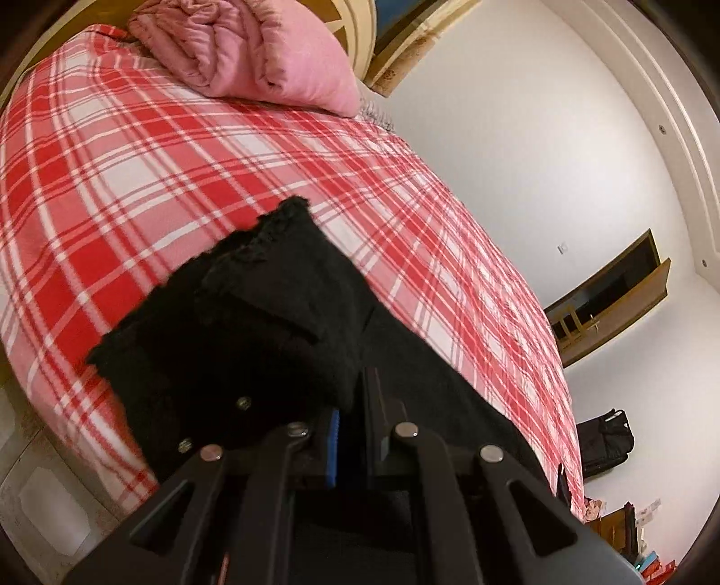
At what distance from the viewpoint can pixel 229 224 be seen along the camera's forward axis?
200 mm

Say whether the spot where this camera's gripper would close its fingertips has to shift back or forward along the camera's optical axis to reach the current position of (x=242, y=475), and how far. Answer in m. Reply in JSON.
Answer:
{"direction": "back", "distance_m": 0.068}

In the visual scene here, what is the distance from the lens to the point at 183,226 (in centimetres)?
17.2

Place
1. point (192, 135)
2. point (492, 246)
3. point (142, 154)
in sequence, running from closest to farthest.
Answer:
point (142, 154)
point (192, 135)
point (492, 246)

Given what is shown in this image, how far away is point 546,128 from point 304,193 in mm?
2410

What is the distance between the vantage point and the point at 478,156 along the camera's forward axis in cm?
179.7

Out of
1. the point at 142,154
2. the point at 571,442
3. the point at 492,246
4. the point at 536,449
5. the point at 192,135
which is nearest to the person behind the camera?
the point at 142,154

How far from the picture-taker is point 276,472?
0.194 feet

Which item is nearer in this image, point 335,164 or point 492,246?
point 335,164

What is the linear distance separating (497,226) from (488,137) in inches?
30.26

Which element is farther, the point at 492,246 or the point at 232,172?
the point at 492,246

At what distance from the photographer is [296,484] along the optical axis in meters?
0.061

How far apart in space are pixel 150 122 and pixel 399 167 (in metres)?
0.679

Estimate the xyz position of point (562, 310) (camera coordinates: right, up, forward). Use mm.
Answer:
(2063, -29, 2126)

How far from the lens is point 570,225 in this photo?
1791mm

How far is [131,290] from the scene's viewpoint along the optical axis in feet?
0.432

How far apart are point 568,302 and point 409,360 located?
281.0 centimetres

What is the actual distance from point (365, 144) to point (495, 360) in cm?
58.5

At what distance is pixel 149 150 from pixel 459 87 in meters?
2.309

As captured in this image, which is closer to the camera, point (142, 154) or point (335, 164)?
point (142, 154)

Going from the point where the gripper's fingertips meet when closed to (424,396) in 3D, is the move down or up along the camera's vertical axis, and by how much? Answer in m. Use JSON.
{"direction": "down", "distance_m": 0.039}

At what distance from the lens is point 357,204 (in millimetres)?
372

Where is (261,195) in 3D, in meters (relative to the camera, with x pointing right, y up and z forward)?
(-0.087, 0.107, 0.241)

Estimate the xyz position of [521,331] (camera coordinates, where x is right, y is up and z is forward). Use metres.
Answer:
(0.474, -0.067, 0.663)

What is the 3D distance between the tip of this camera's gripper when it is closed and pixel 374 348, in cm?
8.4

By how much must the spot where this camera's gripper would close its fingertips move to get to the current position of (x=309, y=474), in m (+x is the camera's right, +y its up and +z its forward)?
(-0.011, -0.009, -0.068)

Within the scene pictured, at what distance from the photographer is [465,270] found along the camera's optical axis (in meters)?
0.578
